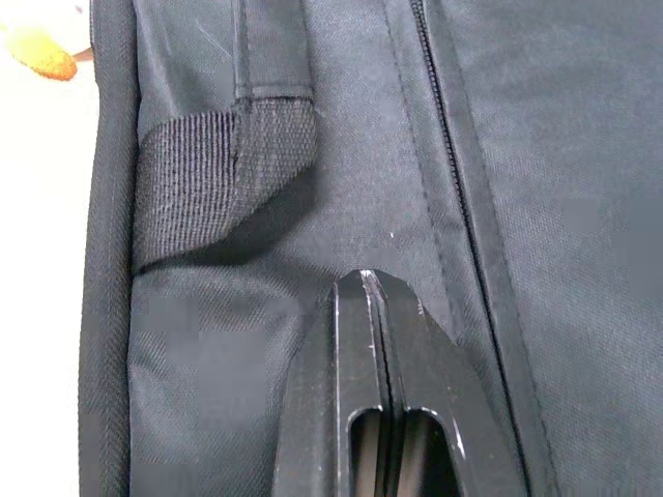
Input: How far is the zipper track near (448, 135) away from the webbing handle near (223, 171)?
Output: 6.2 cm
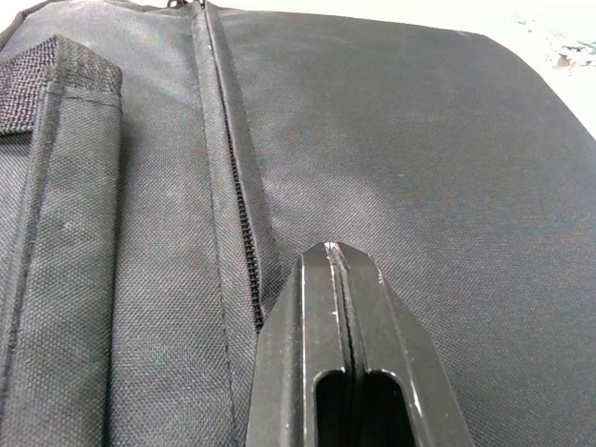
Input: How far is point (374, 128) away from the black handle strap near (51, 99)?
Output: 12.4 cm
